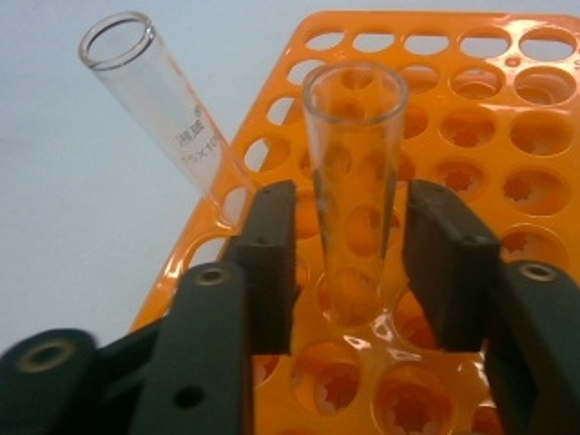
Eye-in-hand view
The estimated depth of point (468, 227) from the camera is 7.1 cm.
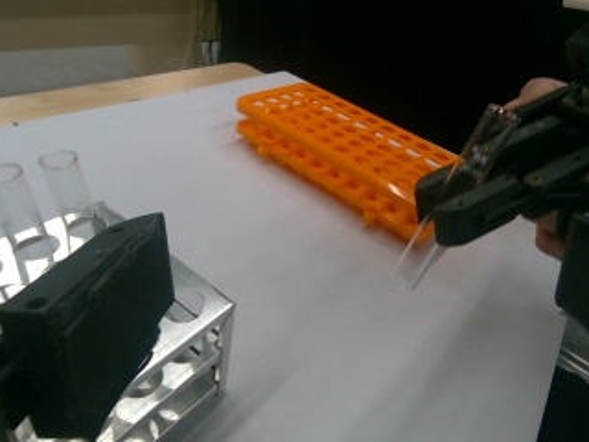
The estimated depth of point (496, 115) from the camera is 17.2 cm.
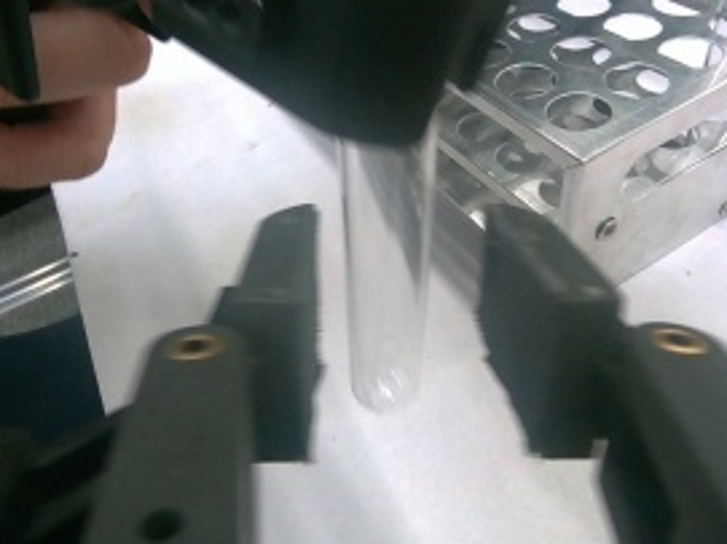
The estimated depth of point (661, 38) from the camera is 18.9 cm.
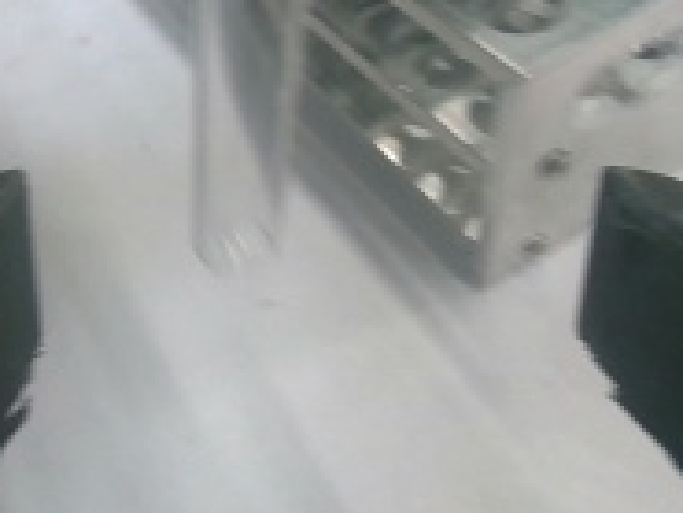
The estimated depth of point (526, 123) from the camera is 18.0 cm.
